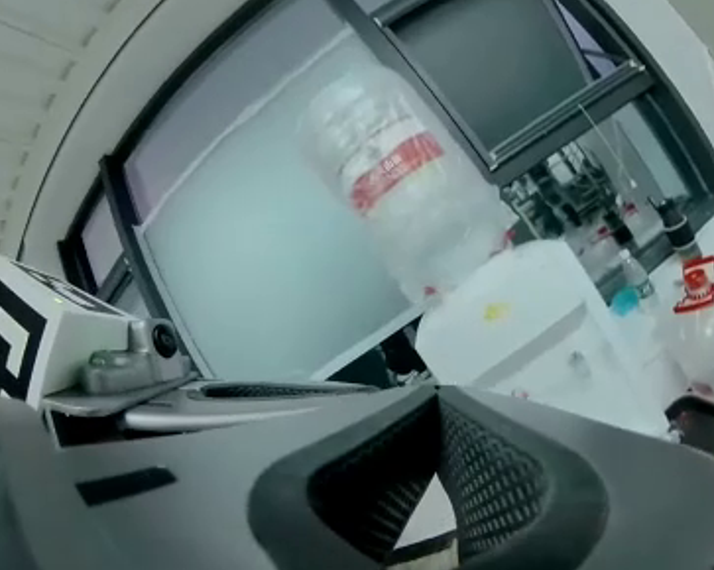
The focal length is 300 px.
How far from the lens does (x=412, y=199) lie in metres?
0.483

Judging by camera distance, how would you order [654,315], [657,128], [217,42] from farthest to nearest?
[217,42] > [657,128] > [654,315]

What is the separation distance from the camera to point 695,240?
586 mm

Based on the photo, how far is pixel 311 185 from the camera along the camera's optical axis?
126.9 cm

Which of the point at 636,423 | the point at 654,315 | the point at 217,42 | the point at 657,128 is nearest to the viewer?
the point at 636,423

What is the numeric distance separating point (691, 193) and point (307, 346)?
78.00 inches

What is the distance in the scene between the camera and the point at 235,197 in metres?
1.418

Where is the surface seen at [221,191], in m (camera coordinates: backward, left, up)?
(-1.445, 0.686, 0.439)

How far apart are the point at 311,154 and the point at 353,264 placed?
2.373ft

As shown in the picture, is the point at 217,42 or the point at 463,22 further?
the point at 217,42

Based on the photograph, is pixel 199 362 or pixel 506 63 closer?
pixel 506 63

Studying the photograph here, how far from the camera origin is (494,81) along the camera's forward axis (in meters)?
0.955

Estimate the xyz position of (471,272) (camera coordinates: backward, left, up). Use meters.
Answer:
(-0.511, -0.204, 0.021)

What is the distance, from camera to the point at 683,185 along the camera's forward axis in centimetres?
79.7

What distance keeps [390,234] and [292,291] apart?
94.1 cm

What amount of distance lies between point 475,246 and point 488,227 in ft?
0.160

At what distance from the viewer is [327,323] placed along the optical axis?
4.447ft

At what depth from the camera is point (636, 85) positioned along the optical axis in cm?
67.2

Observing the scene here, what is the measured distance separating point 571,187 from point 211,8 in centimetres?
203.2

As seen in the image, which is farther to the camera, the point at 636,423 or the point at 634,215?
the point at 634,215

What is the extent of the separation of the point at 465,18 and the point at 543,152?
0.717 meters

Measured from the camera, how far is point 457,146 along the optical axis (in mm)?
498

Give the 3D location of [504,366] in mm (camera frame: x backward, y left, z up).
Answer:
(-437, -231, -139)
